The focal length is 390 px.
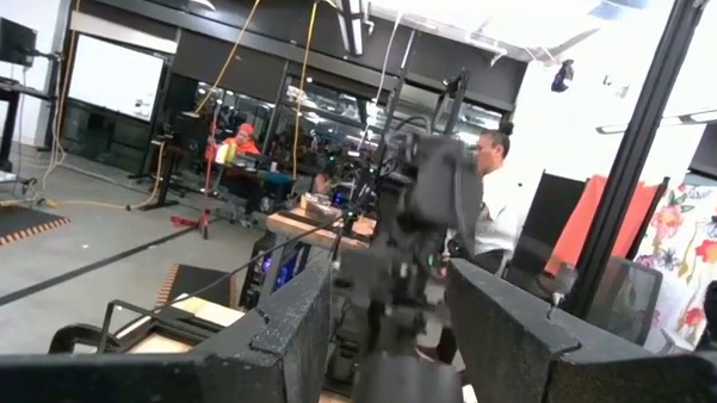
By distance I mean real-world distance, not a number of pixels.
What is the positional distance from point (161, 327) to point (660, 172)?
158.92 inches

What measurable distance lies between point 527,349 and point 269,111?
5.048m

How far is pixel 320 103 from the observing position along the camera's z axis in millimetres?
4918

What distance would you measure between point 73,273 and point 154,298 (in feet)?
1.971

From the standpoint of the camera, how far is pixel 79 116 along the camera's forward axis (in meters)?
5.032

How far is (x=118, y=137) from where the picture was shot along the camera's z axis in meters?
5.089

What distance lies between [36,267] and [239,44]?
3.355 meters

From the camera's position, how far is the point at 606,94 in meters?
4.122

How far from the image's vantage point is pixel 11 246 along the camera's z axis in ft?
9.056

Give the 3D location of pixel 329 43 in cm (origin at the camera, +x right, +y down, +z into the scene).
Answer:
(-36.1, -198.0, 486.8)

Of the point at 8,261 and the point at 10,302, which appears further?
the point at 8,261

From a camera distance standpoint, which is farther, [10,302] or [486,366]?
[10,302]

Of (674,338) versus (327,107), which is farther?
(327,107)

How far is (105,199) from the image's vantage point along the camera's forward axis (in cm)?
443.0

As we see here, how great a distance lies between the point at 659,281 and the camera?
274.8 centimetres

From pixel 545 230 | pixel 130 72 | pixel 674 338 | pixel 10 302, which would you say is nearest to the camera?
pixel 10 302

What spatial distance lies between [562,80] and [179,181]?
4901mm

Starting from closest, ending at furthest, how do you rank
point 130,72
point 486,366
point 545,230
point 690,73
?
1. point 486,366
2. point 690,73
3. point 545,230
4. point 130,72

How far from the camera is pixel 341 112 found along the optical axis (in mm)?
4943

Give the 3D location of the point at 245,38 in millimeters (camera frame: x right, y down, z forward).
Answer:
(-1414, -2027, 4815)

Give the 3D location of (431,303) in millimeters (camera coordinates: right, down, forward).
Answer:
(69, 97, 366)

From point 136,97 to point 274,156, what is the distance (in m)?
1.816

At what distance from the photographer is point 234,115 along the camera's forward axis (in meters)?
4.825
